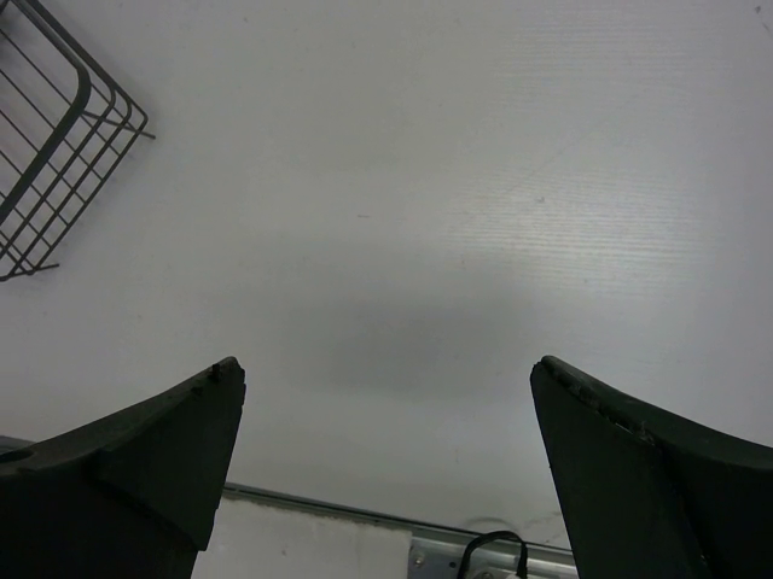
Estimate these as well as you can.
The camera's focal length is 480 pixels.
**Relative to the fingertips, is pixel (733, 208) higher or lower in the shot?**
higher

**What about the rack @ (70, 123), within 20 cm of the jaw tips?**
no

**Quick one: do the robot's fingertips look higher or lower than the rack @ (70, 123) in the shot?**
lower

